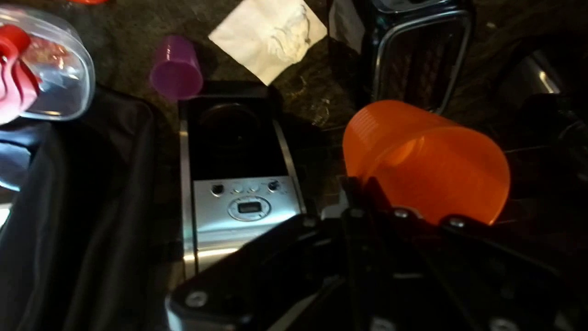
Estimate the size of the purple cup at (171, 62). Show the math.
True size ≈ 10.2 cm
Edge pixels: (165, 37), (181, 99)
Apparent size = sqrt((181 - 165)^2 + (99 - 37)^2) = 64 px
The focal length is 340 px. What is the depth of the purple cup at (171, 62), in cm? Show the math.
Distance from the camera = focal length * true size / apparent size = 340 * 10.2 / 64 = 54.2 cm
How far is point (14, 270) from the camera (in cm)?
52.8
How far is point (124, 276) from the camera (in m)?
0.591
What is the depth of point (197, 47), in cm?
58.2
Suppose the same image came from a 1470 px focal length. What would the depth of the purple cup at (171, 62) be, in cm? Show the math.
Distance from the camera = focal length * true size / apparent size = 1470 * 10.2 / 64 = 234.3 cm
